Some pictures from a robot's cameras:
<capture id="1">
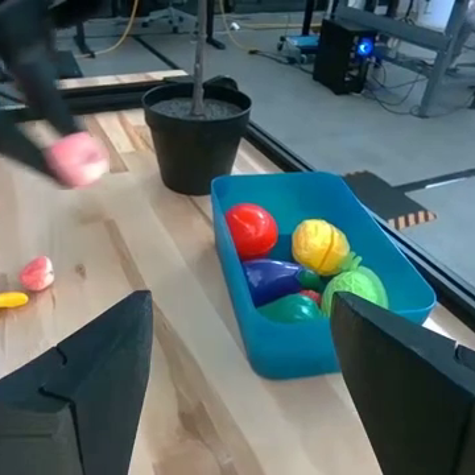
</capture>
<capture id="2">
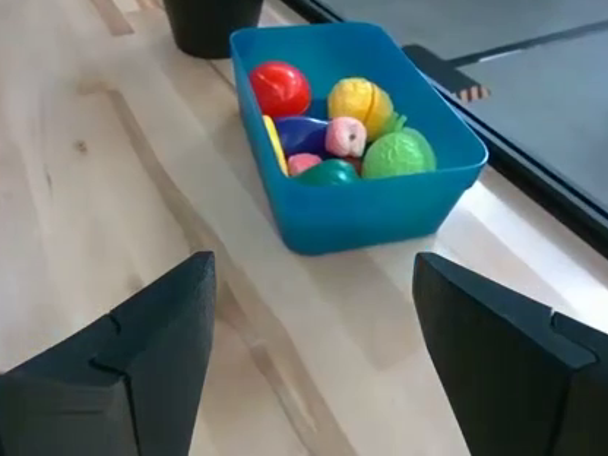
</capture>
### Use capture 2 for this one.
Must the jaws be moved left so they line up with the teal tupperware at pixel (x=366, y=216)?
No.

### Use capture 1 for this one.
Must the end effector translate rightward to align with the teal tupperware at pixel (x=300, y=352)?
Yes.

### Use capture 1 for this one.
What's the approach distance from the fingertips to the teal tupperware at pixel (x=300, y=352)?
Approximately 5.5 in.

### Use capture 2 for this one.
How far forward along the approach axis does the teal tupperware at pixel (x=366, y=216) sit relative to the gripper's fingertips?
Approximately 6.3 in.

